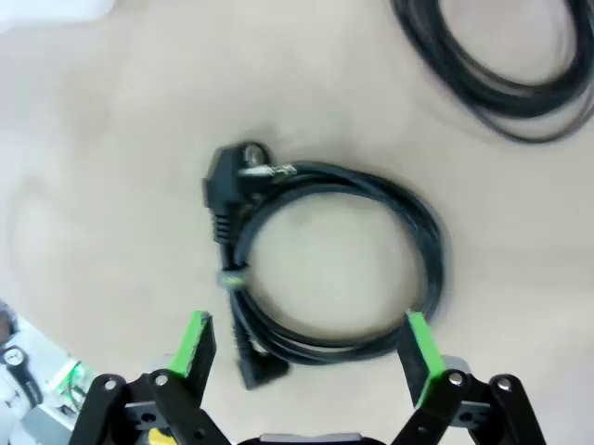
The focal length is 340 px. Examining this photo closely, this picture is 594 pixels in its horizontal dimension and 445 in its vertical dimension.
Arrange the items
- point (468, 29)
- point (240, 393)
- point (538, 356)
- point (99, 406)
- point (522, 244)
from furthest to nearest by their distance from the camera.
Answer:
point (240, 393), point (538, 356), point (522, 244), point (468, 29), point (99, 406)

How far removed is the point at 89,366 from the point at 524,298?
43.7 cm

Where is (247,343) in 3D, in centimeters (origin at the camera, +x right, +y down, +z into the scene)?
(-3.6, 8.1, 22.9)

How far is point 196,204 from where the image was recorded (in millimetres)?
222

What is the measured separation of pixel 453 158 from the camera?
185 millimetres

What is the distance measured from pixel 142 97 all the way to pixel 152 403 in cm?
19.7

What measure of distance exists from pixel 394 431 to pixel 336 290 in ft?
0.545

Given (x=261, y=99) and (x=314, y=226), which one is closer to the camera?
(x=261, y=99)

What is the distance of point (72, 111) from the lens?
0.705ft

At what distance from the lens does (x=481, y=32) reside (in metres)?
0.155

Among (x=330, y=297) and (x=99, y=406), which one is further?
(x=330, y=297)

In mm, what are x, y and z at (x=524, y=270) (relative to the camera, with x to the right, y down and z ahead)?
(160, 28, 198)

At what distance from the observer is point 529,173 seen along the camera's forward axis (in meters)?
0.178

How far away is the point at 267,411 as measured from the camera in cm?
28.0

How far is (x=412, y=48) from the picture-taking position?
6.57 inches

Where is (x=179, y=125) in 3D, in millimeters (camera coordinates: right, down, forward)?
(-79, -69, 206)

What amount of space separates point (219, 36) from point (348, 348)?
9.07 inches

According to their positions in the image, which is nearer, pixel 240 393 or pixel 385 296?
pixel 385 296

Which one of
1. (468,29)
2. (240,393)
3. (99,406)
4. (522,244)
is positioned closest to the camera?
(99,406)

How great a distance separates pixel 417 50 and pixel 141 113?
0.183 m

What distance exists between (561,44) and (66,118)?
36.9cm

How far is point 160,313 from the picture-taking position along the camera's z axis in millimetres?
262

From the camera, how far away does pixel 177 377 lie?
93 millimetres
